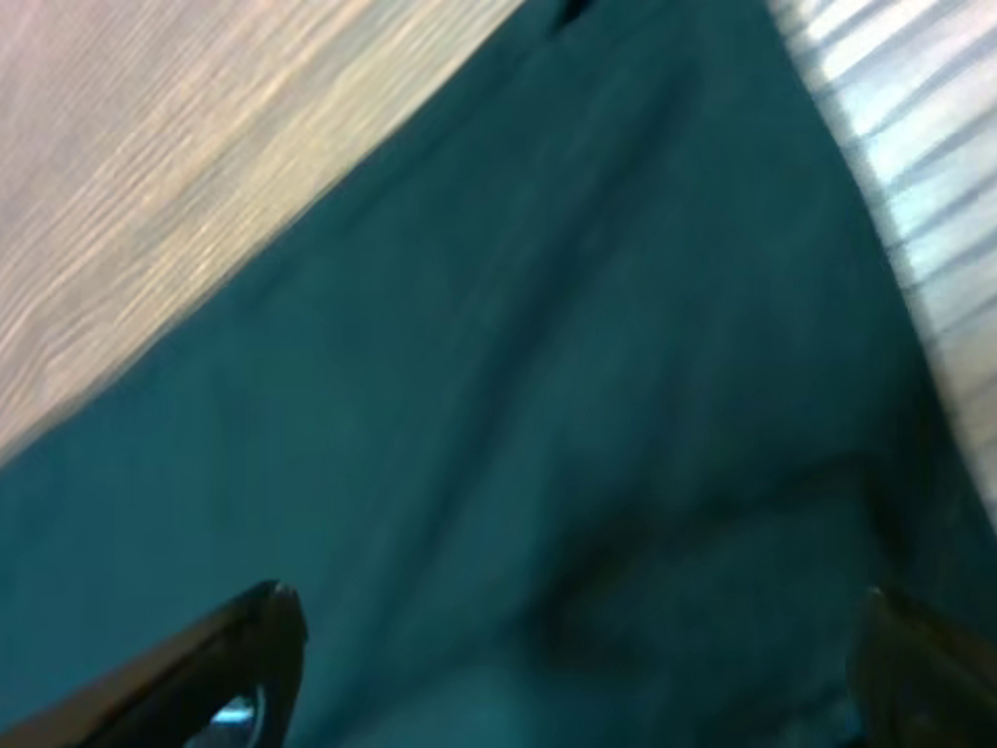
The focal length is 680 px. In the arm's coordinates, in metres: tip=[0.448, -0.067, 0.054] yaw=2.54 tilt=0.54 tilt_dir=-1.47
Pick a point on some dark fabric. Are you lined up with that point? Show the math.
Dark fabric: at (541, 414)
Spot straight below the gripper: (672, 519)
Error right in the image ≈ -0.032 m
Error up in the image ≈ 0.023 m
Image right, in the arm's axes = (cos(yaw), sin(yaw)) = (cos(2.54), sin(2.54)) = (-0.824, 0.566)
Image up, in the arm's axes = (-sin(yaw), cos(yaw)) = (-0.566, -0.824)
Move = error right × image right + error up × image up = -0.032 × (-0.824, 0.566) + 0.023 × (-0.566, -0.824) = (0.013, -0.037) m
Target = tip + move = (0.448, -0.067) + (0.013, -0.037) = (0.461, -0.104) m
Length of the move = √(0.013² + (-0.037)²) = 0.039 m
Lined up (within 0.02 m)? 0.039 ≥ 0.02, so no
